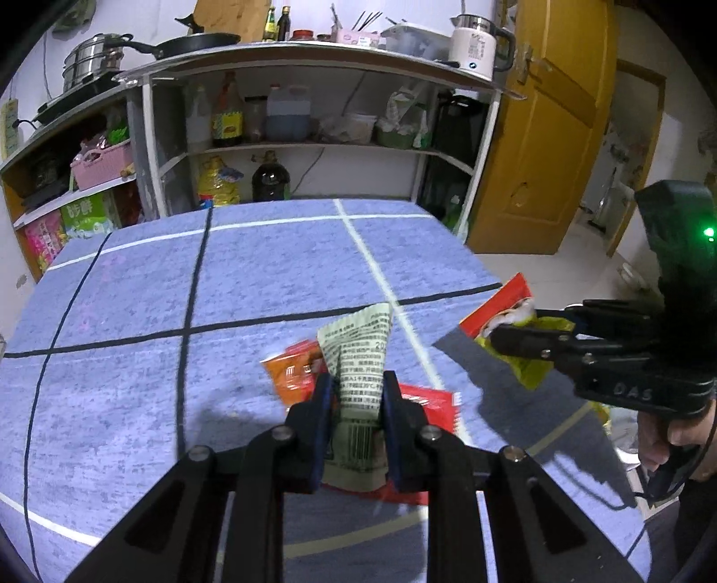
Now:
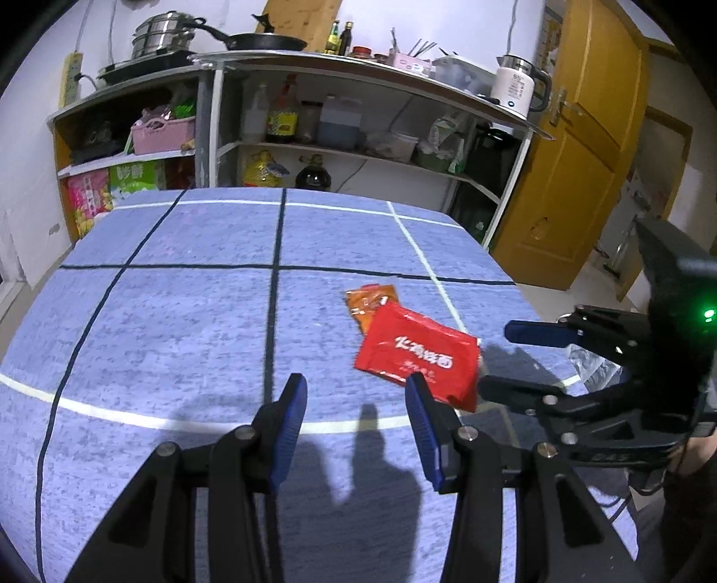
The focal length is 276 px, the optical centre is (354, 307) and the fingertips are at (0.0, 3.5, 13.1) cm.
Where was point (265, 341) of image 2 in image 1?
[176, 447]
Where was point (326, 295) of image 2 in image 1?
[245, 365]
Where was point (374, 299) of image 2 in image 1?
[306, 364]
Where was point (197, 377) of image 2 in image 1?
[119, 496]
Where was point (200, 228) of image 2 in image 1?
[117, 285]
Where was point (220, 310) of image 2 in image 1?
[129, 406]
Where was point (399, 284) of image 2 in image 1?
[343, 326]
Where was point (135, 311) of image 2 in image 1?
[60, 412]
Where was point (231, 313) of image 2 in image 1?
[139, 409]
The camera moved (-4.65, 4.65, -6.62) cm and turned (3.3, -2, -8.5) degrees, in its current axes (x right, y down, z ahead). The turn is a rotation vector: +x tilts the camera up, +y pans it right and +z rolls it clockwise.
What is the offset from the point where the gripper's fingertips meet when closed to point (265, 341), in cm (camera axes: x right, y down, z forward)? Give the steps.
In image 1: (176, 447)
Lens distortion: too large to triangulate
Depth: about 18.2 cm
Right of the camera: about -6.1 cm
Down from the camera: about 2.4 cm
Offset = (right, down, depth) - fingertips = (-6.1, 2.4, 18.2) - (0.0, 3.5, 13.1) = (-6.1, -1.1, 5.1) cm
Would the fingertips close on that exact spot? no
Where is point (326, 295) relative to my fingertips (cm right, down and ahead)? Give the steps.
In image 1: (245, 365)
Lens distortion: too large to triangulate
Depth: about 23.1 cm
Right of the camera = (x - centre x) * depth / focal length = (326 - 354) * 23.1 / 276 = -2.3 cm
Down from the camera = (y - centre y) * depth / focal length = (295 - 307) * 23.1 / 276 = -1.0 cm
Offset = (right, down, depth) - fingertips = (-2.3, -1.0, 23.1) - (0.0, 3.5, 13.1) = (-2.3, -4.5, 10.0) cm
Would the fingertips close on that exact spot? no
